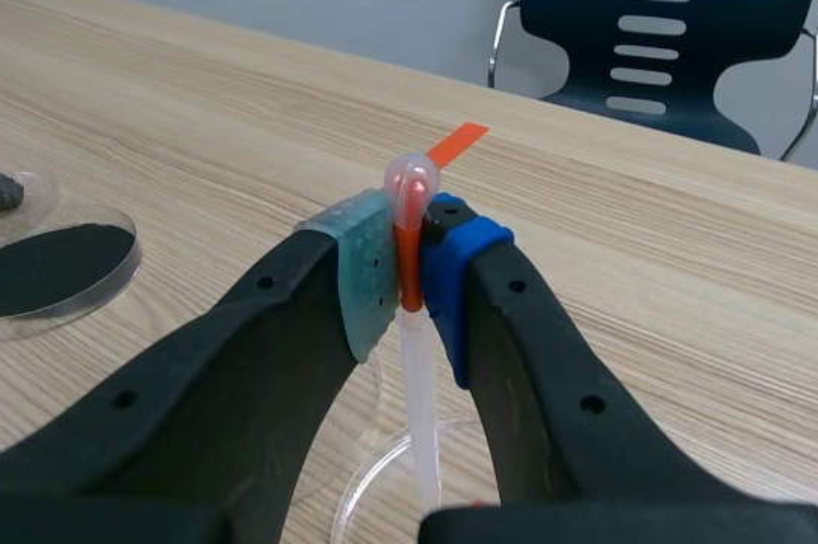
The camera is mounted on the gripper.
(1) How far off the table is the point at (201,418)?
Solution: It's 14.6 cm up.
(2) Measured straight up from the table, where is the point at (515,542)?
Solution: Its height is 16.2 cm.
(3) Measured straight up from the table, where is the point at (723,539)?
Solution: It's 16.2 cm up.
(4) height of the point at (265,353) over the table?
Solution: It's 14.2 cm up.
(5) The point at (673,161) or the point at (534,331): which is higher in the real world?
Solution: It's the point at (534,331).
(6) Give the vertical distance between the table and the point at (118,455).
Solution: Its height is 15.3 cm.
